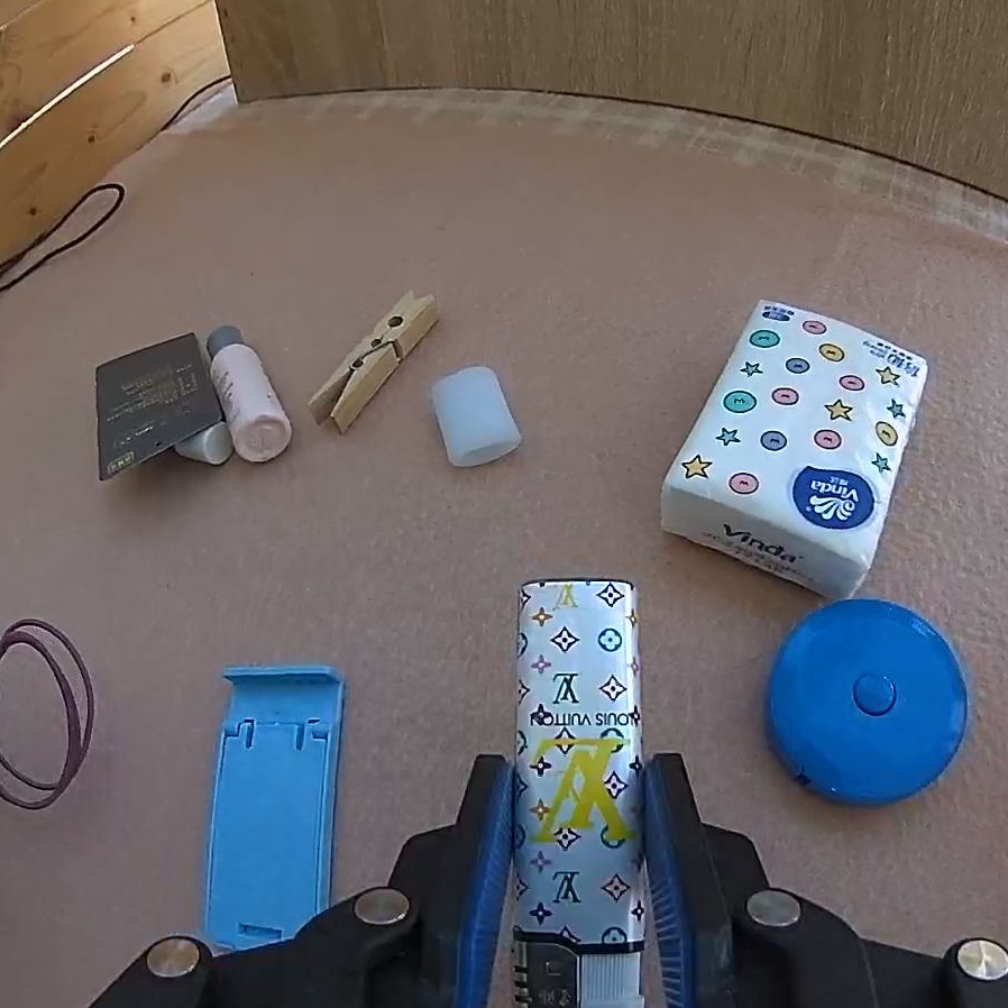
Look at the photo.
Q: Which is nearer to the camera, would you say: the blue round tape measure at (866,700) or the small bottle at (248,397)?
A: blue round tape measure
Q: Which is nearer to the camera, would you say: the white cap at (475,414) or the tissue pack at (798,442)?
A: tissue pack
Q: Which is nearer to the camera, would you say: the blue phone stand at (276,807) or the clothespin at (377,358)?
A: blue phone stand
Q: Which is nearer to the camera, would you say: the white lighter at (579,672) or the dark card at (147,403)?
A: white lighter
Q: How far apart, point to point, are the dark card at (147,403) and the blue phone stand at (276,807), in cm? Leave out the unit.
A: 16.7
